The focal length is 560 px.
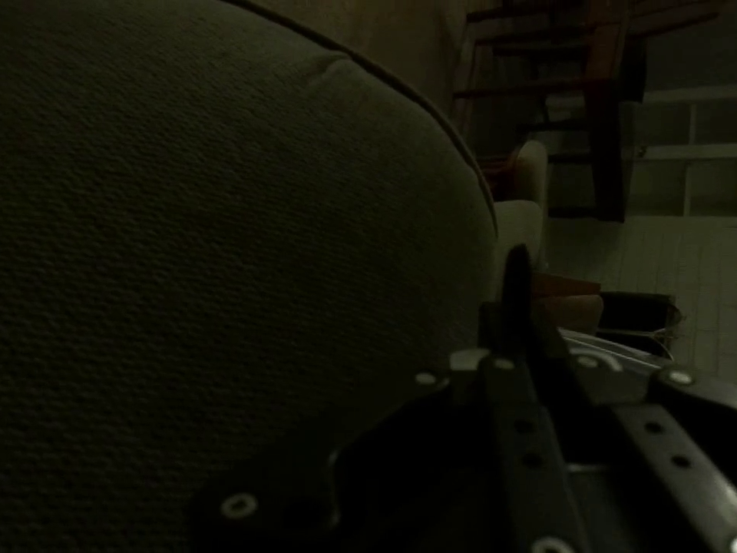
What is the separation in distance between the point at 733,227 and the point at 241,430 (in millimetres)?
2421

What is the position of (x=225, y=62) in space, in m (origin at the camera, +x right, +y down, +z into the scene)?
(-0.062, -0.093, 0.251)

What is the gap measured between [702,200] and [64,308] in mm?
2620

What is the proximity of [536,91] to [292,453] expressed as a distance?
2.084m

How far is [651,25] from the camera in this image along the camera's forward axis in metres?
1.995

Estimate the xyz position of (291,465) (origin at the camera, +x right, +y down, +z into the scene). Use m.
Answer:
(-0.013, 0.031, 0.094)

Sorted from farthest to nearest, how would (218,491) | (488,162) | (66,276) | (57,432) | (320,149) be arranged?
(488,162), (320,149), (66,276), (57,432), (218,491)

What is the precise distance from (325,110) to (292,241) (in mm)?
75

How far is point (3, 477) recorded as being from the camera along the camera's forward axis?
14.9cm

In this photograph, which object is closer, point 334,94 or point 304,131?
point 304,131

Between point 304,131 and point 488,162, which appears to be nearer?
point 304,131

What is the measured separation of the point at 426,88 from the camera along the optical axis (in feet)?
5.876

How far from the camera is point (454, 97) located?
194.4 cm

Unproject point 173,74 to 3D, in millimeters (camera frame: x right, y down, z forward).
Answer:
(-79, -82, 236)

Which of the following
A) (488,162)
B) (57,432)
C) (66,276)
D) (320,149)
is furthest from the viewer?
(488,162)

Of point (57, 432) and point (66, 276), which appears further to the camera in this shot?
point (66, 276)

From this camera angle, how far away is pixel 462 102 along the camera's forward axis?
2.064 metres

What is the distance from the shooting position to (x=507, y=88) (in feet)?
6.508

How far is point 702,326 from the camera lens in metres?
1.868

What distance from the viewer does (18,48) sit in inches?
9.00

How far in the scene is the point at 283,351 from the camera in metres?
0.199

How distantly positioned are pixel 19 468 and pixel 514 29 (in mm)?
2436

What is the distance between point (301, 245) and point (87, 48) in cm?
11.8
